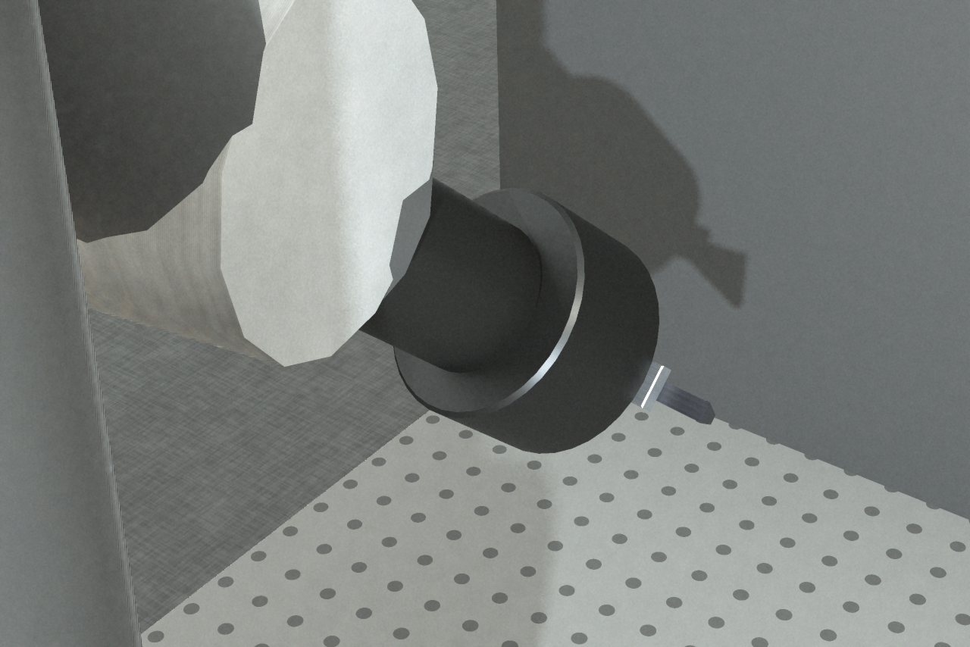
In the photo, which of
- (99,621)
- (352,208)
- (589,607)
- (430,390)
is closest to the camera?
(99,621)

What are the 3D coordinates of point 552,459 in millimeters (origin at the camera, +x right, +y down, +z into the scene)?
(33, 68, 806)

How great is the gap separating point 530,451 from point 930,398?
0.245 meters

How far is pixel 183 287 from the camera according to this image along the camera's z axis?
1.339 ft

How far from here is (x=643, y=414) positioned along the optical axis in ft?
2.739

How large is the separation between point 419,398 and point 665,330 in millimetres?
284

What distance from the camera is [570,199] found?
2.701 ft

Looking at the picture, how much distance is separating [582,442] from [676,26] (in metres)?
0.244

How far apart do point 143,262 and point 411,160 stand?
0.311 feet

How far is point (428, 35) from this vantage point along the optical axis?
3014mm

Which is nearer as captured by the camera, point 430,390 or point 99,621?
point 99,621

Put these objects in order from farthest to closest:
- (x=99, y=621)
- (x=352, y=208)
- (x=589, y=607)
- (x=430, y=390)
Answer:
1. (x=589, y=607)
2. (x=430, y=390)
3. (x=352, y=208)
4. (x=99, y=621)

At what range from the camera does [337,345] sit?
45.7 centimetres

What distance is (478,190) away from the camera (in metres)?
2.513

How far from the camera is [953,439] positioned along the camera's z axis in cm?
74.5

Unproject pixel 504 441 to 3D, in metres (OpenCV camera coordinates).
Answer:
(0.007, 0.042, 0.579)

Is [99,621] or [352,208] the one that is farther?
[352,208]

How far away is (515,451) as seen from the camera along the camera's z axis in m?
0.812

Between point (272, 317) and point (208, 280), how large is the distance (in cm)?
2.6

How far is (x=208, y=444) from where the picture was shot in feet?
6.537

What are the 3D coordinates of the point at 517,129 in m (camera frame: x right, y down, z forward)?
(0.017, -0.099, 0.823)

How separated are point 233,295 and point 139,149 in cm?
6.2
